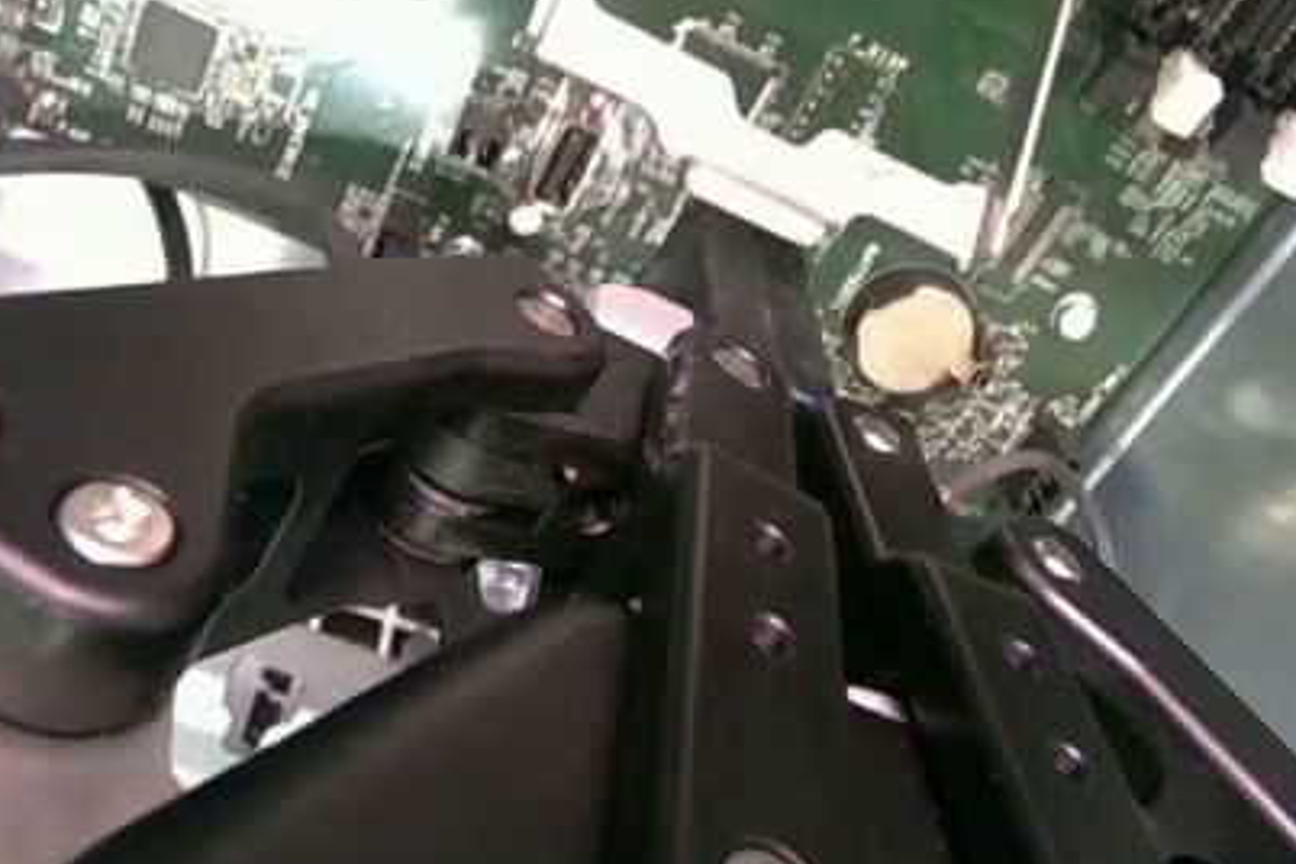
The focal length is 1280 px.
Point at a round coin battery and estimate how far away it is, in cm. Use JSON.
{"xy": [920, 333], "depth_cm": 21.0}
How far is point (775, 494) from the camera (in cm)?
10.0
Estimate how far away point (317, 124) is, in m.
0.196
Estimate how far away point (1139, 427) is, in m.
0.218
